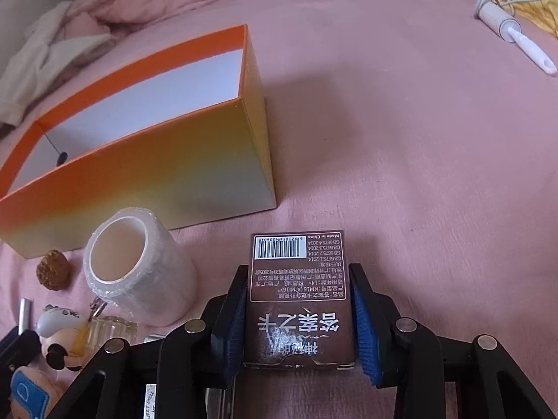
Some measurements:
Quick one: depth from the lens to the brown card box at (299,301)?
approximately 8.9 cm
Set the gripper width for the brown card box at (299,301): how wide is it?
approximately 3.5 cm
